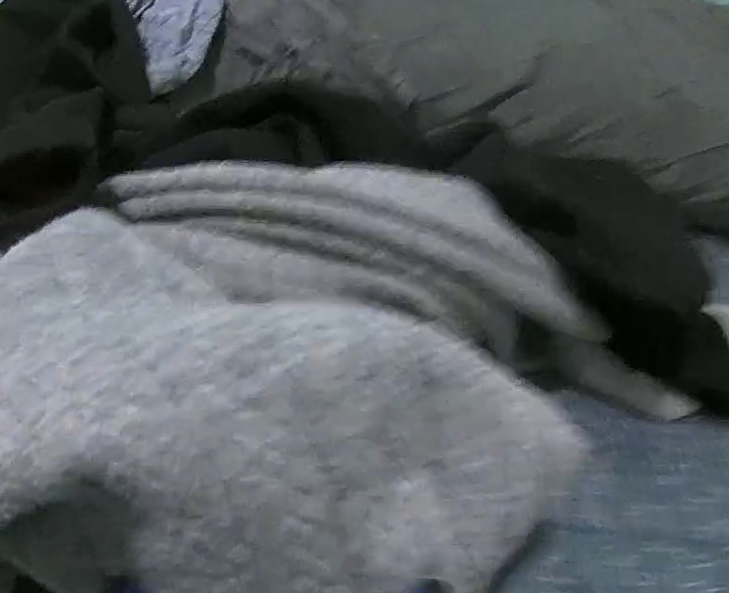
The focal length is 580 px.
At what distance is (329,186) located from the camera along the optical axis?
17.0cm

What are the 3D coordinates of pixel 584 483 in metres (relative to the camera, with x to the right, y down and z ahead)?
(0.094, 0.072, 0.221)

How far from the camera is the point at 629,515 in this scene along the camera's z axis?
0.210 m

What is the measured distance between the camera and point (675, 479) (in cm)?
22.9

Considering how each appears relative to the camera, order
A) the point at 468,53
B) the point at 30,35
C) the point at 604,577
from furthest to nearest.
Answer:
1. the point at 468,53
2. the point at 30,35
3. the point at 604,577

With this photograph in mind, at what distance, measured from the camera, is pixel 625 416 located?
0.851 ft

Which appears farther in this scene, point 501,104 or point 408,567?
point 501,104

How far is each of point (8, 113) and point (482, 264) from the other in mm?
308

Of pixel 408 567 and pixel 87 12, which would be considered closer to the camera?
pixel 408 567

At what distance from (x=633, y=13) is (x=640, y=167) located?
0.536ft

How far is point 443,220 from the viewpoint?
185mm

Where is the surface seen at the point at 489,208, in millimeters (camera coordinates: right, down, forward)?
(47, -35, 216)

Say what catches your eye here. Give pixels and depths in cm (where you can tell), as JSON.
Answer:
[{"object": "light blue shirt", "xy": [175, 15], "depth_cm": 38.5}, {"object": "crumpled grey fleece garment", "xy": [137, 401]}, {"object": "rolled dark grey duvet", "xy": [655, 100], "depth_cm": 43.3}]

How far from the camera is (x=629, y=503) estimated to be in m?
0.215

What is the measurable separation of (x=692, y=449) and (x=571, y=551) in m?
0.104

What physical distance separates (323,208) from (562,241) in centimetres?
12.6

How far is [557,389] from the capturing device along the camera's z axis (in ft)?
0.875

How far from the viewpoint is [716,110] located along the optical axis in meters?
0.431
